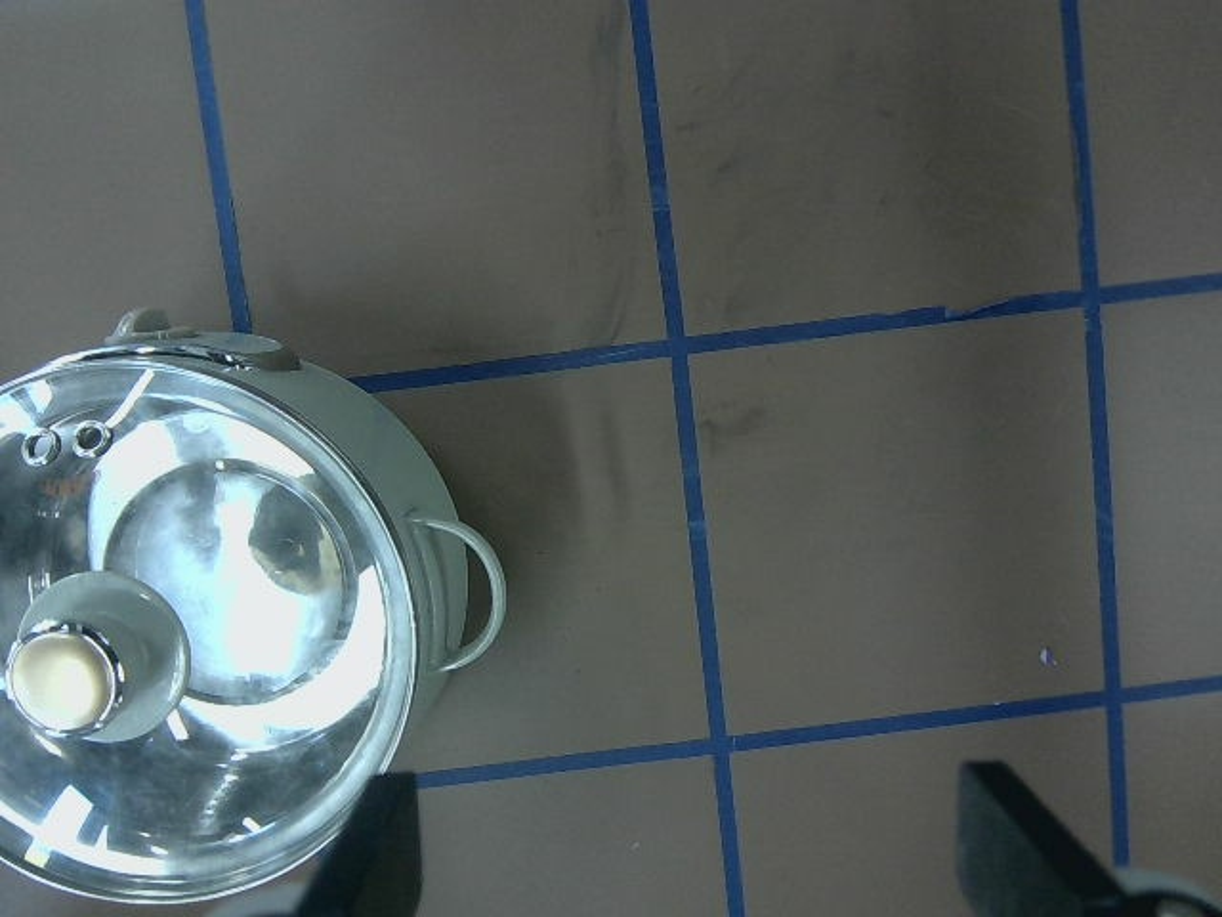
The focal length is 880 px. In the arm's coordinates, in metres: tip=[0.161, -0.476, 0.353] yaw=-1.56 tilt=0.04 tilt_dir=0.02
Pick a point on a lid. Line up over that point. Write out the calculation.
Lid: pixel (210, 639)
Where the gripper would land: (638, 523)
Offset right in the image ≈ -0.206 m
Offset up in the image ≈ -0.039 m
Image right, in the arm's axes = (cos(yaw), sin(yaw)) = (cos(-1.56), sin(-1.56)) = (0.011, -1.000)
Image up, in the arm's axes = (-sin(yaw), cos(yaw)) = (1.000, 0.011)
Move = offset right × image right + offset up × image up = -0.206 × (0.011, -1.000) + (-0.039) × (1.000, 0.011) = (-0.041, 0.206) m
New position = tip + move = (0.161, -0.476) + (-0.041, 0.206) = (0.120, -0.270) m
Distance to move = √((-0.041)² + 0.206²) = 0.210 m
Lined up to begin with (within 0.02 m)? 0.210 ≥ 0.02, so no
